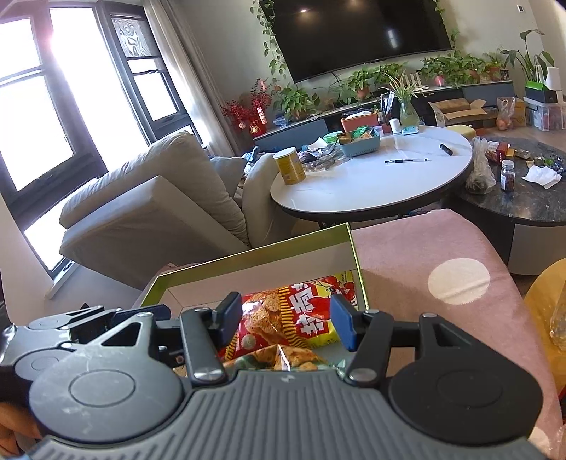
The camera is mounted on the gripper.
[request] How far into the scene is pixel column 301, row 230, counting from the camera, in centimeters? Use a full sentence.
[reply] Pixel column 301, row 230 lies at roughly 123.8cm from the camera.
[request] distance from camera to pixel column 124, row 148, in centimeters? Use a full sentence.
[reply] The distance from the camera to pixel column 124, row 148 is 148.8cm.
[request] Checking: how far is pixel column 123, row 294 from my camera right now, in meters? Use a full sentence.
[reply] In camera coordinates, pixel column 123, row 294 has a depth of 1.157m.
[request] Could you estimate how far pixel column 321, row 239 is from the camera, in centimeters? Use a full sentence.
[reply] Looking through the camera, pixel column 321, row 239 is about 29.6cm away.
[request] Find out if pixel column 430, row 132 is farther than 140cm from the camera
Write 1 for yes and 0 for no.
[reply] 0
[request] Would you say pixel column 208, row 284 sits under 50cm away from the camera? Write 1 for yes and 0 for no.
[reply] 1
